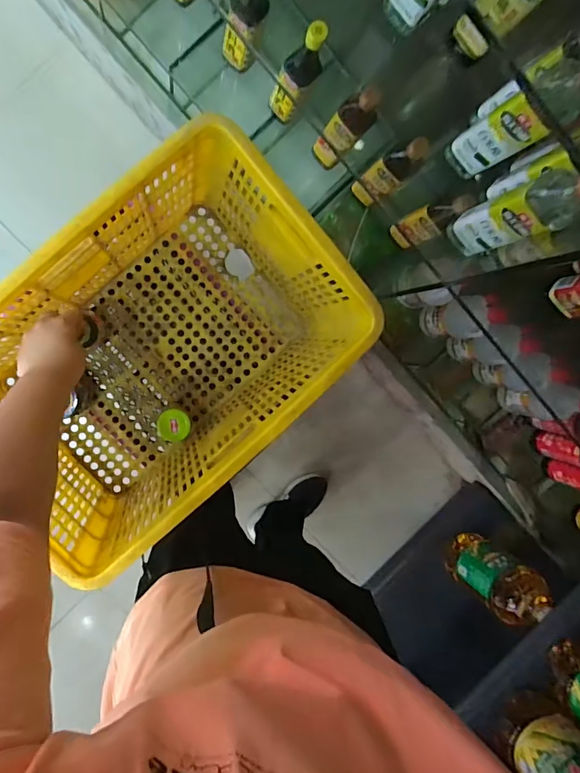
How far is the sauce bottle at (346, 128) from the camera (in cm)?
85.6
